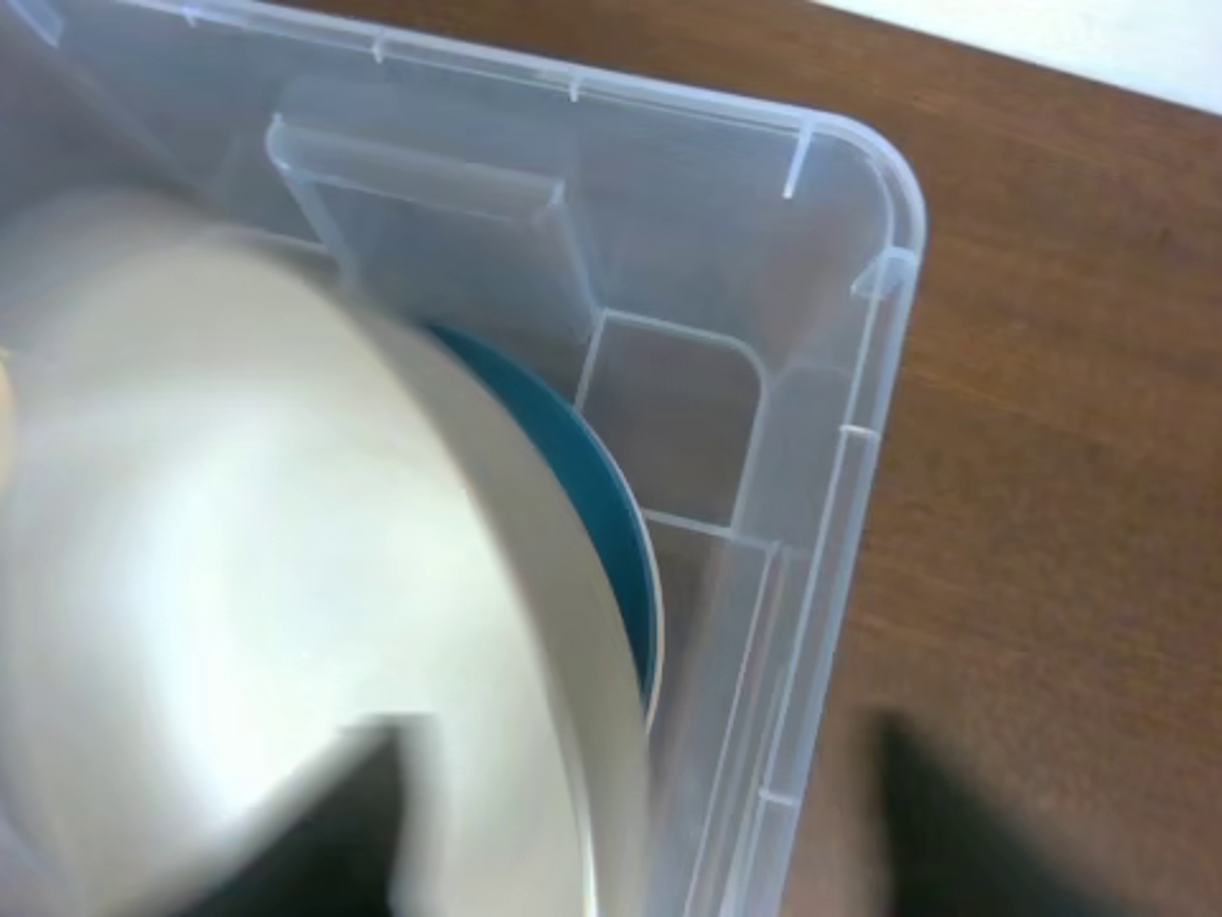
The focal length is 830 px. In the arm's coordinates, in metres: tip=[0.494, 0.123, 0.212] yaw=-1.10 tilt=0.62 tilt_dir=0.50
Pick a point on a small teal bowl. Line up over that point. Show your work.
Small teal bowl: at (637, 576)
Going straight down, the gripper lands at: (633, 657)
Error right in the picture ≈ 0.002 m
Error up in the picture ≈ 0.027 m
Picture right, in the arm's axes = (cos(yaw), sin(yaw)) = (cos(-1.10), sin(-1.10)) = (0.454, -0.891)
Picture up, in the arm's axes = (-sin(yaw), cos(yaw)) = (0.891, 0.454)
Move = error right * picture right + error up * picture up = 0.002 * (0.454, -0.891) + 0.027 * (0.891, 0.454) = (0.025, 0.010) m
Target = tip + move = (0.494, 0.123) + (0.025, 0.010) = (0.519, 0.133) m
Distance to move = sqrt(0.025^2 + 0.010^2) = 0.027 m
Already lined up (within 0.02 m)? 0.027 >= 0.02, so no
